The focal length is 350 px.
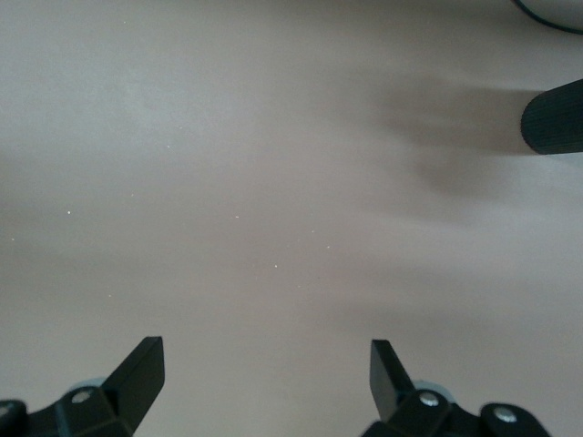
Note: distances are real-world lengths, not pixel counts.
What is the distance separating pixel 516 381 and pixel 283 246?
45.2cm

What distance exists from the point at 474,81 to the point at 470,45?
52mm

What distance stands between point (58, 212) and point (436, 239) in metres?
0.596

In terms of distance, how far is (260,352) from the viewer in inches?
22.81

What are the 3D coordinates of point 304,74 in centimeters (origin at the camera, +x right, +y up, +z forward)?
(1.6, 21.6, 52.1)

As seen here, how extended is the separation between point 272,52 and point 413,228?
342mm

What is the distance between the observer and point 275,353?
58.0cm

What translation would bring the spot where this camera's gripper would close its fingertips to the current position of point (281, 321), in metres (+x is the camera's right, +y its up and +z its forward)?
(-0.009, -0.106, 0.408)

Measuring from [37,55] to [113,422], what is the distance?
0.617m

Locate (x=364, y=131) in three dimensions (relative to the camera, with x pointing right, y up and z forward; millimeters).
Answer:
(107, 134, 532)

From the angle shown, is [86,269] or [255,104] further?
[86,269]

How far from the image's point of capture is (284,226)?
0.551m

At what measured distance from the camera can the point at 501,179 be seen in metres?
0.540

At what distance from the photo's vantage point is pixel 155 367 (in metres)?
0.142

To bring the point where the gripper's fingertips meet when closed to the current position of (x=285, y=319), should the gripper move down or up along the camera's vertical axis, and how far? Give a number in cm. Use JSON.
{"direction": "down", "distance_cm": 10.1}

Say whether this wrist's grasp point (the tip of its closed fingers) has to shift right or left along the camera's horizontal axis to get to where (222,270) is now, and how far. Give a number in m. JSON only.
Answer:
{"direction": "left", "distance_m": 0.102}

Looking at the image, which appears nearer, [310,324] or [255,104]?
[255,104]

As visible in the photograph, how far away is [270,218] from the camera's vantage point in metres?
0.550

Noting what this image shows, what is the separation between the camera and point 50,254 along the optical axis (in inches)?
22.00

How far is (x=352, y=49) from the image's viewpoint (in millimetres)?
516

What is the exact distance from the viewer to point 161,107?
52.8 cm

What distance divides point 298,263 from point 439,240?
22.5cm

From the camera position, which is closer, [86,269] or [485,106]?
[485,106]

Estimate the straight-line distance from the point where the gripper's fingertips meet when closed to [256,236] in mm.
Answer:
394

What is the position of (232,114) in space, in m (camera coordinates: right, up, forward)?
(-0.092, 0.159, 0.529)
